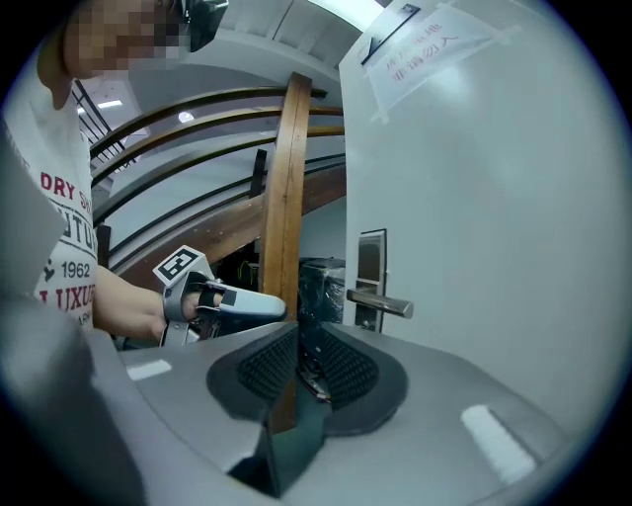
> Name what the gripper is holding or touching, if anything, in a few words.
Nothing, it appears empty.
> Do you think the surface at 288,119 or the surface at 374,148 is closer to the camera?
The surface at 374,148
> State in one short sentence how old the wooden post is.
I can't tell the post's age from the photo.
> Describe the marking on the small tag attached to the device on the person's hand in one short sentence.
It has a black and white square pattern, like a fiducial marker.
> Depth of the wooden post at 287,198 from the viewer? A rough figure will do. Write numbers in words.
Sixty-six centimetres
